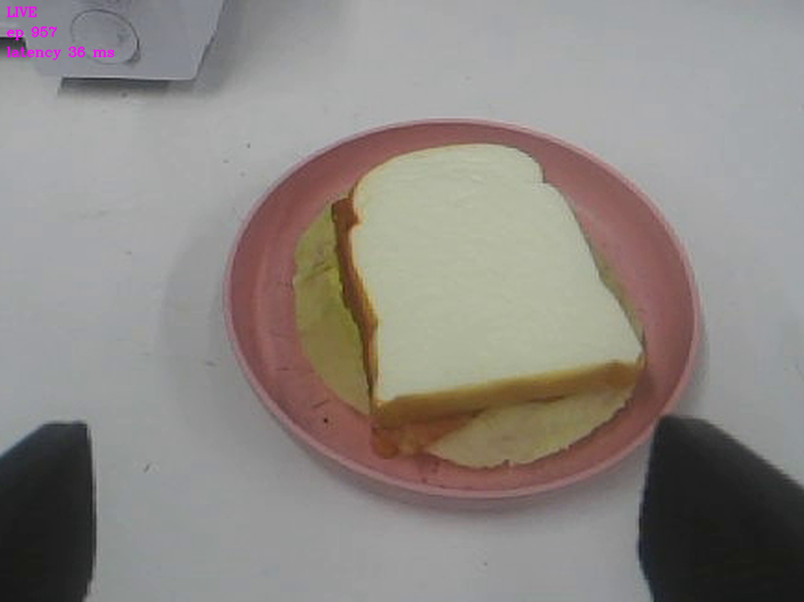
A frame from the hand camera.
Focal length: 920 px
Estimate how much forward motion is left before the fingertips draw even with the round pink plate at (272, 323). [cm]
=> 28.4 centimeters
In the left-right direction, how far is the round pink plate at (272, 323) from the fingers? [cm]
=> 3.8 centimeters left
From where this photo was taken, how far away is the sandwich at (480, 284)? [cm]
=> 38.4 centimeters
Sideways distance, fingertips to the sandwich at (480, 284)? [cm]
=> 5.2 centimeters right
